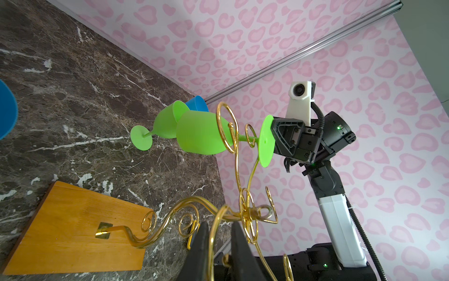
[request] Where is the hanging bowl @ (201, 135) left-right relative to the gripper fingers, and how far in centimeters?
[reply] left: 3.0
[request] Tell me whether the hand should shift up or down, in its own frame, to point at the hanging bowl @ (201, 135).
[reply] down
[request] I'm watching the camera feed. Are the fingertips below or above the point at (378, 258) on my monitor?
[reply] above
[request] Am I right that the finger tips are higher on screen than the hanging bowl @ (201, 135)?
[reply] no
